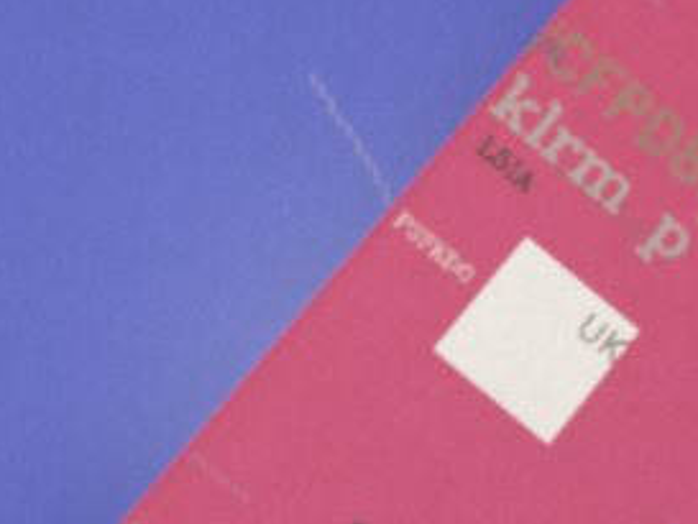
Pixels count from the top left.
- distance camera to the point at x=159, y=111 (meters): 0.157
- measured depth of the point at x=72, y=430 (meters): 0.153
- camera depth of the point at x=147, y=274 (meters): 0.155
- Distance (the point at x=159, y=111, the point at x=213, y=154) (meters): 0.008
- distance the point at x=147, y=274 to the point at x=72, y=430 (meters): 0.019
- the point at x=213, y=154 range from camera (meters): 0.156
